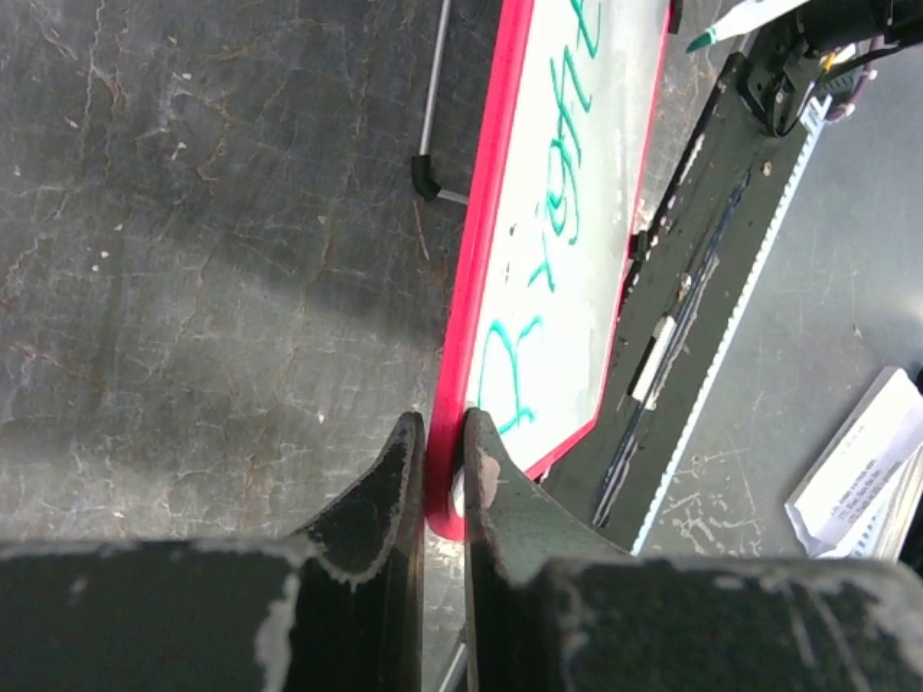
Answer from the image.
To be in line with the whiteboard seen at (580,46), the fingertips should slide 0.04 m to the right.
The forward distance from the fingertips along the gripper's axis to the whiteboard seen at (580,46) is 0.10 m.
